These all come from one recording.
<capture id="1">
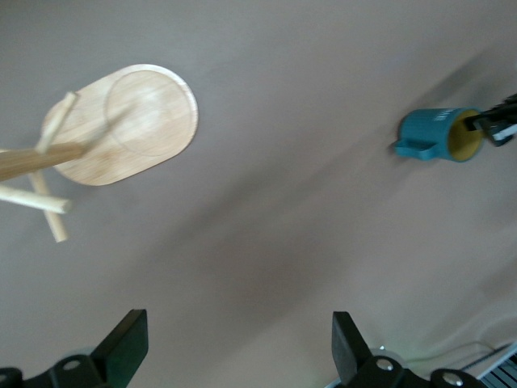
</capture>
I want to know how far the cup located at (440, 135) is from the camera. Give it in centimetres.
From the look of it, the cup located at (440, 135) is 44.2 centimeters from the camera.
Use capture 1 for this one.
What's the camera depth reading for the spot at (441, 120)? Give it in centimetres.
Along the camera's viewing axis, the spot at (441, 120) is 44.5 centimeters out.
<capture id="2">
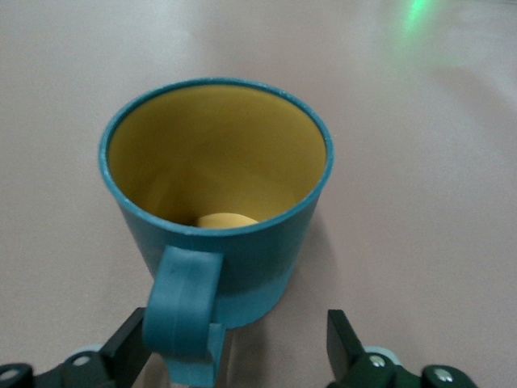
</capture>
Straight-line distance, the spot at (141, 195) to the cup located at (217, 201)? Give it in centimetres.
The real-world distance between the spot at (141, 195) and the cup located at (217, 201) is approximately 5.9 centimeters.
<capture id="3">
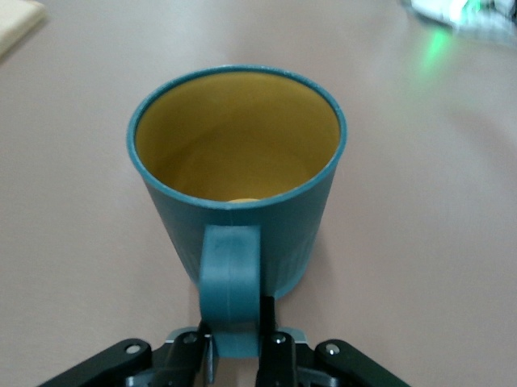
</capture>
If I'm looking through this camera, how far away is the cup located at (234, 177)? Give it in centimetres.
In this image, the depth of the cup located at (234, 177) is roughly 18.2 centimeters.
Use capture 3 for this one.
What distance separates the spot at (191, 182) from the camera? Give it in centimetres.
From the look of it, the spot at (191, 182) is 16.7 centimeters from the camera.
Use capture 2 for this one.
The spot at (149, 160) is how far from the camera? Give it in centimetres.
The distance between the camera and the spot at (149, 160) comes out to 13.8 centimeters.
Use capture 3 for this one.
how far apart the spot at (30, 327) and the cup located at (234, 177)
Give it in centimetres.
In the real scene, the spot at (30, 327) and the cup located at (234, 177) are separated by 13.2 centimeters, point to point.
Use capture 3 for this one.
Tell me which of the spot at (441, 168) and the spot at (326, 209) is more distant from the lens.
Of the spot at (441, 168) and the spot at (326, 209), the one farther from the camera is the spot at (441, 168).
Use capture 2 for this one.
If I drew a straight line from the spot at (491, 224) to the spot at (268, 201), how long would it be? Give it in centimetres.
The real-world distance between the spot at (491, 224) and the spot at (268, 201) is approximately 16.4 centimeters.
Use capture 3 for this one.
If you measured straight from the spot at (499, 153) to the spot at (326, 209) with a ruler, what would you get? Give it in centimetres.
The actual distance between the spot at (499, 153) and the spot at (326, 209) is close to 24.8 centimeters.
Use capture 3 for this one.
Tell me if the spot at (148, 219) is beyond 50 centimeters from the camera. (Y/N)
N
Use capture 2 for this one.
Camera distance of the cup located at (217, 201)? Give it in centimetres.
The depth of the cup located at (217, 201) is 19.2 centimeters.
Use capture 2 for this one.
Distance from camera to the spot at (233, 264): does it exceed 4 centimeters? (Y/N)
Y
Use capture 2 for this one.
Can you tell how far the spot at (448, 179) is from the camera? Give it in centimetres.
From the lens, the spot at (448, 179) is about 24.6 centimeters away.
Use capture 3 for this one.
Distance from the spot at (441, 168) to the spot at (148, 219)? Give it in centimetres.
Going straight from the spot at (148, 219) to the spot at (441, 168) covers 28.1 centimeters.
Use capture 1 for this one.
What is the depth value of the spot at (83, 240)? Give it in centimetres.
The spot at (83, 240) has a depth from the camera of 47.5 centimeters.
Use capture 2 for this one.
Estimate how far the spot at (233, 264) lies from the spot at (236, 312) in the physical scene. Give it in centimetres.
The spot at (236, 312) and the spot at (233, 264) sit about 4.6 centimeters from each other.
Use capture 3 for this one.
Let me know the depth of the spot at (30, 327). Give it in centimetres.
The spot at (30, 327) has a depth from the camera of 16.0 centimeters.
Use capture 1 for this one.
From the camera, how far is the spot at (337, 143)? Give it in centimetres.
The depth of the spot at (337, 143) is 52.3 centimeters.
